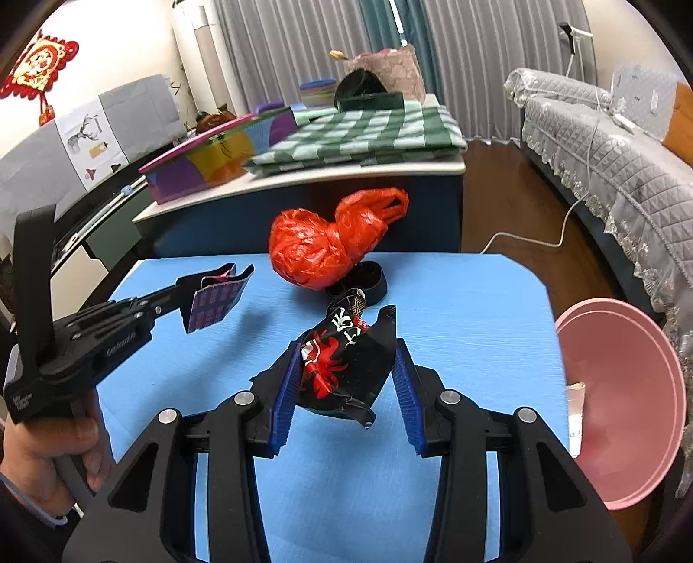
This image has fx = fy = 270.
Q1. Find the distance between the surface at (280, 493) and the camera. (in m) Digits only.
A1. 0.141

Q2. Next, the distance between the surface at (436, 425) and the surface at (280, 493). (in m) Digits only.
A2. 0.149

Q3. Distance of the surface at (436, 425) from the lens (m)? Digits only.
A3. 0.066

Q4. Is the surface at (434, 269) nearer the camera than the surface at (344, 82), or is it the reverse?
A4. surface at (434, 269)

